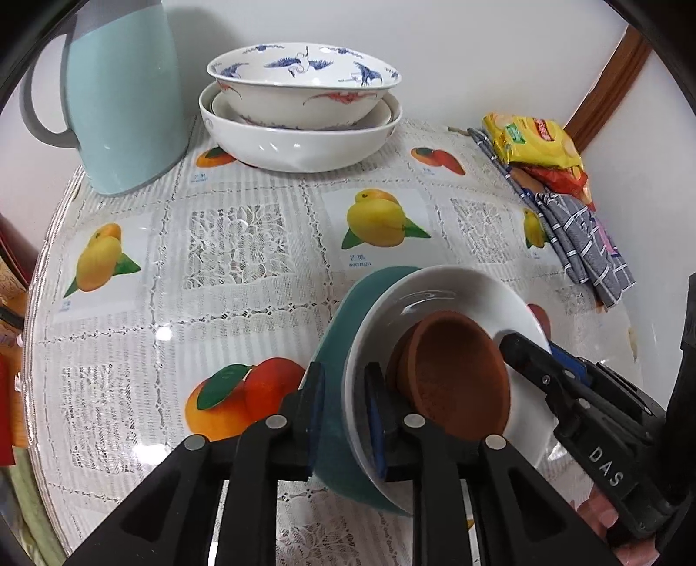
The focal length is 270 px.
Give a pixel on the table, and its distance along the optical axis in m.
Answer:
(235, 244), 0.183 m

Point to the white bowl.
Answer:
[457, 296]

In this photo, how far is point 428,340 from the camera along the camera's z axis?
0.395ft

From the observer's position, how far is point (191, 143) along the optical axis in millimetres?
226

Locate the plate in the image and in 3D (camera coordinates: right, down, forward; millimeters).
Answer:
[344,314], at (0, 5, 125)

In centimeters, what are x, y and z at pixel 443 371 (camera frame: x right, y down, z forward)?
(4.9, 3.4, 12.3)

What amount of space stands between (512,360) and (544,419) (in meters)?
0.041

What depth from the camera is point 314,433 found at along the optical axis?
0.247ft

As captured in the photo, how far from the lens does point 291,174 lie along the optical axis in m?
0.226

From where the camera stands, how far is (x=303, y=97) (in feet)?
0.478

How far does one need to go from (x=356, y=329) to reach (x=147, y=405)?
0.458 feet

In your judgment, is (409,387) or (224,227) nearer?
(409,387)

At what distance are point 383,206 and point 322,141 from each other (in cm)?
8.0

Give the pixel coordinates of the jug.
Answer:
(122, 96)

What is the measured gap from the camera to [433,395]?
0.383 ft

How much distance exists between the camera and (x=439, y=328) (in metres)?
0.122

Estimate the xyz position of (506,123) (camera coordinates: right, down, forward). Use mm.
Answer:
(264, -289, 298)

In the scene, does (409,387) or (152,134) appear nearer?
(409,387)

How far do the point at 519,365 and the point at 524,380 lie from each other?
1.3cm

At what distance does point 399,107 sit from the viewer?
206 mm

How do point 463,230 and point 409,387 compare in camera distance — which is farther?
point 463,230

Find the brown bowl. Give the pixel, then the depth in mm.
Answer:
(457, 383), 122 mm
